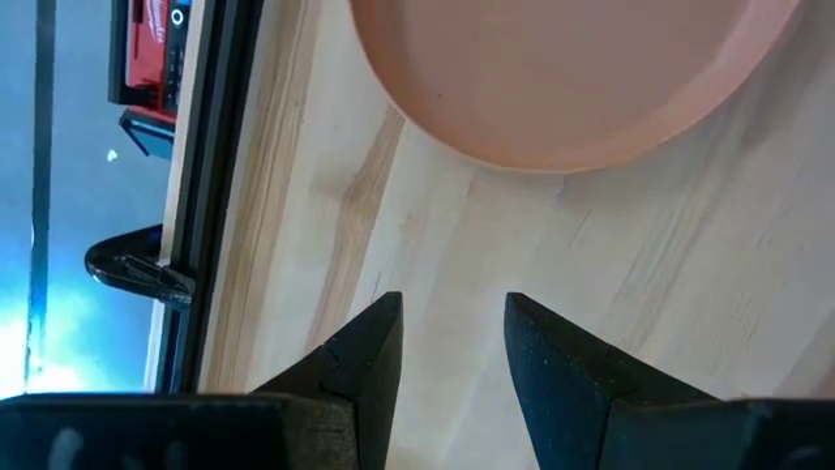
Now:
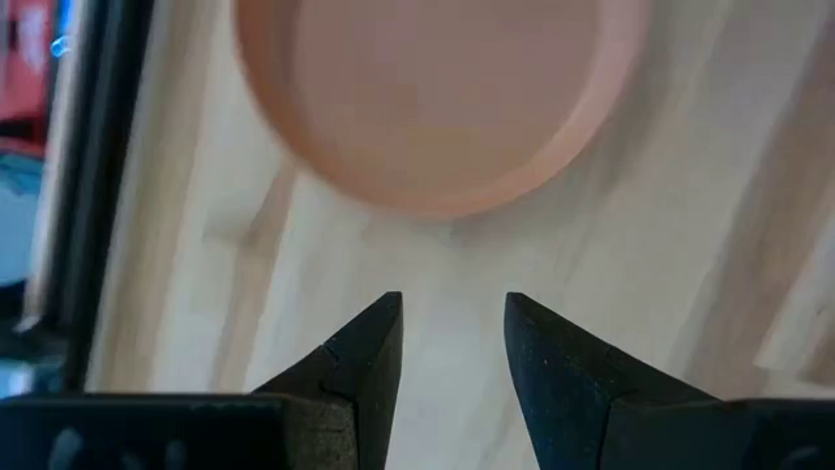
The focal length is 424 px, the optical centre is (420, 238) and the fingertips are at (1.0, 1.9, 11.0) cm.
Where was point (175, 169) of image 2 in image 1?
[286, 120]
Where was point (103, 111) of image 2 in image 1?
[225, 63]
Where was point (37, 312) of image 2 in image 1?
[170, 254]
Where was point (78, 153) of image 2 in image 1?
[204, 104]
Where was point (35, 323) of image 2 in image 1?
[169, 263]
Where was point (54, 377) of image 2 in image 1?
[185, 309]
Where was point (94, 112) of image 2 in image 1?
[219, 62]
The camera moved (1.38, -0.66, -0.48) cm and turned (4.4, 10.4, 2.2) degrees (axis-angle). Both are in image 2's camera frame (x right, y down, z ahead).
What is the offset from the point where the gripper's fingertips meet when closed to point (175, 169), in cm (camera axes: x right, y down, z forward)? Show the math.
In image 1: (286, 120)
Lens distortion: small, but there's too little parallax to triangulate reliably
Depth ≈ 23.2 cm
Right of the camera ≈ -13.5 cm
Down from the camera ≈ -3.9 cm
From the fingertips = (right, down, depth) − fingertips = (-13.5, -3.9, 23.2) − (1.0, 1.9, 11.0) = (-14.5, -5.8, 12.2) cm
Between the fingers? no
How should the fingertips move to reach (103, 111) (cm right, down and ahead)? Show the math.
In image 1: (225, 63)
Lens distortion: small, but there's too little parallax to triangulate reliably
Depth ≈ 21.5 cm
Right of the camera ≈ -16.3 cm
Down from the camera ≈ -6.5 cm
From the fingertips = (right, down, depth) − fingertips = (-16.3, -6.5, 21.5) − (1.0, 1.9, 11.0) = (-17.3, -8.4, 10.5) cm
Between the fingers? no
